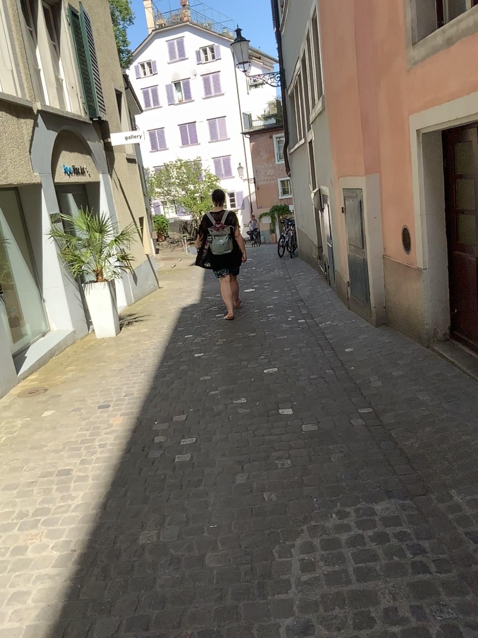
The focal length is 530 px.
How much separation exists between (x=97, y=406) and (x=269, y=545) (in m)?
2.24

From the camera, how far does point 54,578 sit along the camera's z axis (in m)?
2.13

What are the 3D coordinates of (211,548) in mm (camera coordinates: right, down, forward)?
(-118, 961, 2211)

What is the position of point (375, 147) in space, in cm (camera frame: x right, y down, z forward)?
(119, -148, 464)

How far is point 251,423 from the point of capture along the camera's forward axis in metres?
3.42

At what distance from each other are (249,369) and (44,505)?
219 centimetres

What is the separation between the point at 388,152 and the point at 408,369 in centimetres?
180

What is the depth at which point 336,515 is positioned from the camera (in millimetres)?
2330

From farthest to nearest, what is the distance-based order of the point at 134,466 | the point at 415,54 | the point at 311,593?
the point at 415,54 → the point at 134,466 → the point at 311,593

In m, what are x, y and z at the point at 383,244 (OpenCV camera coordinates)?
(1.31, -0.66, 4.85)

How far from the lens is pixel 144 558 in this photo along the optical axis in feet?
7.19

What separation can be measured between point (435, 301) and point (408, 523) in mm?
2334

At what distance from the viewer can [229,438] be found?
3232 millimetres

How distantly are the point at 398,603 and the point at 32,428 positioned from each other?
111 inches

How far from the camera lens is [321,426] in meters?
3.27

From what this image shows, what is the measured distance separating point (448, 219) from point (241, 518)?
9.04 ft

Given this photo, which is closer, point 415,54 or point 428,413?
point 428,413

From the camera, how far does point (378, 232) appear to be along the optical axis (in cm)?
493

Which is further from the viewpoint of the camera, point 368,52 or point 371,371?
point 368,52

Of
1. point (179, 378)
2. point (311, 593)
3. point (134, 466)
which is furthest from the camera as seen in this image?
point (179, 378)

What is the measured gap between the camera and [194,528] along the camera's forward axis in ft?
7.75

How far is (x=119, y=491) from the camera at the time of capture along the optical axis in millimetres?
2752
